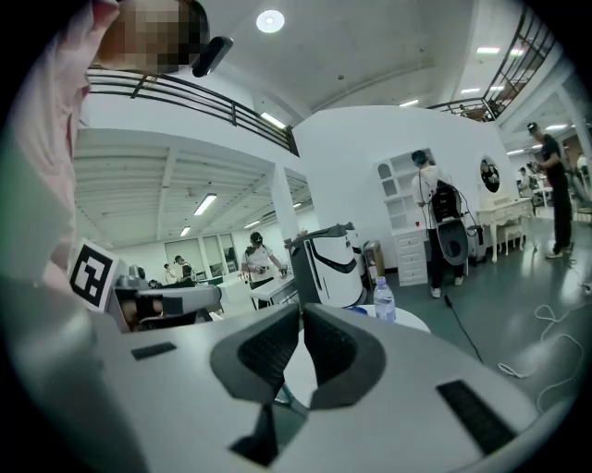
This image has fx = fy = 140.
Question: How long would a straight line from the point at (372, 239) to the table located at (411, 320) be?
Answer: It's about 2.09 m.

Question: From this vantage point, how far off is the point at (199, 304)?
Answer: I'd estimate 0.13 m.

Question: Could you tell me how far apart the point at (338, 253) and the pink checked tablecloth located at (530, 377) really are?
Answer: I can't answer that: there isn't a pink checked tablecloth in the photo.

